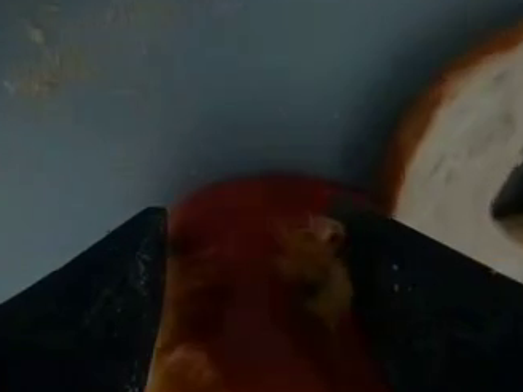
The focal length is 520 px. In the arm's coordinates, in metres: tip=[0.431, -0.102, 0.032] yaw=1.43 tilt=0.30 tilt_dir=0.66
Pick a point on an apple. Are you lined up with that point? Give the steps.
Apple: pixel (251, 273)
Spot straight below the gripper: (263, 232)
Offset right in the image ≈ -0.004 m
Offset up in the image ≈ -0.005 m
Image right, in the arm's axes = (cos(yaw), sin(yaw)) = (cos(1.43), sin(1.43)) = (0.140, 0.990)
Image up, in the arm's axes = (-sin(yaw), cos(yaw)) = (-0.990, 0.140)
Move = offset right · image right + offset up · image up = -0.004 · (0.140, 0.990) + (-0.005) · (-0.990, 0.140) = (0.004, -0.005) m
Target = tip + move = (0.431, -0.102) + (0.004, -0.005) = (0.435, -0.107) m
Distance to move = √(0.004² + (-0.005)²) = 0.006 m
Lined up (within 0.02 m)? 0.006 < 0.02, so yes
